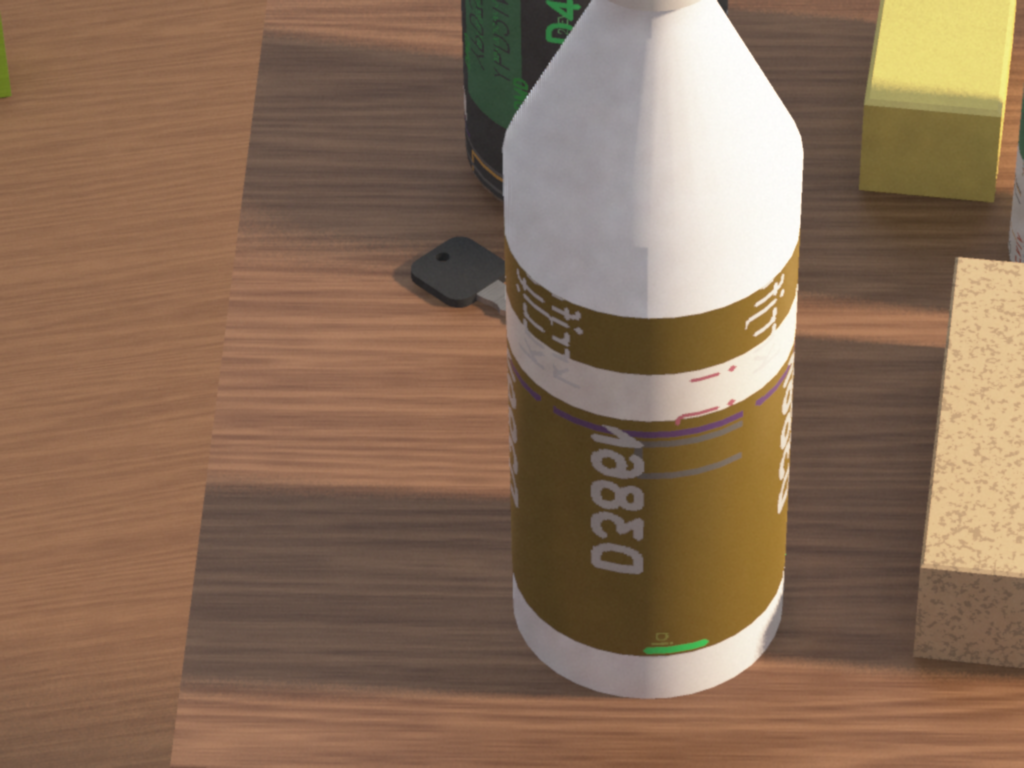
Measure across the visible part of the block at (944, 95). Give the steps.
Real size: about 3.8 cm
Edges: (867, 88), (1005, 101)
Size in the image = sqrt((1005 - 867)^2 + (101 - 88)^2) = 139 px
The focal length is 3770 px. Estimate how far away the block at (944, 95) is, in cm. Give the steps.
Depth = focal length * real size / size in the image = 3770 * 3.8 / 139 = 103.1 cm
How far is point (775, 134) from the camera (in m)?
0.84
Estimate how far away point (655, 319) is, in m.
0.84
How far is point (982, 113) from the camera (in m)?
1.04
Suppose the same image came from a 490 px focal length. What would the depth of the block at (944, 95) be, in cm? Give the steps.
Depth = focal length * real size / size in the image = 490 * 3.8 / 139 = 13.4 cm
